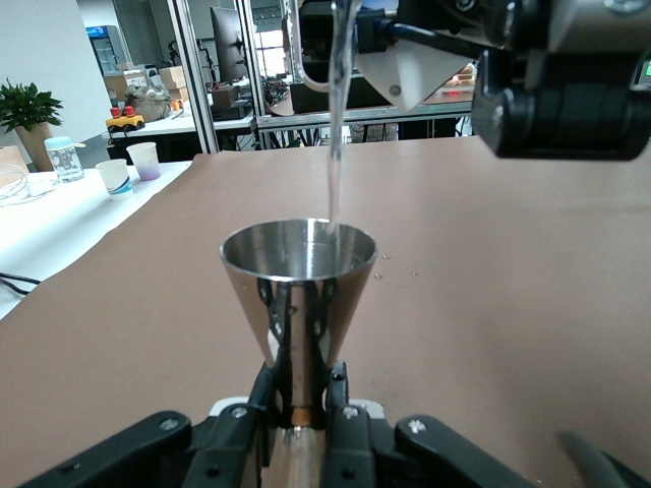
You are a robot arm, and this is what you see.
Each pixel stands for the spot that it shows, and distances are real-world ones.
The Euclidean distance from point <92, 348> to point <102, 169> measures 598 millimetres.
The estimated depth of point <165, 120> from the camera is 1909 millimetres.
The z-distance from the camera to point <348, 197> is 786 millimetres.
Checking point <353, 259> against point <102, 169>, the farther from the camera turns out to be point <102, 169>.
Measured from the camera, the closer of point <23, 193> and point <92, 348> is point <92, 348>.
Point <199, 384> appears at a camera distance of 384 millimetres.
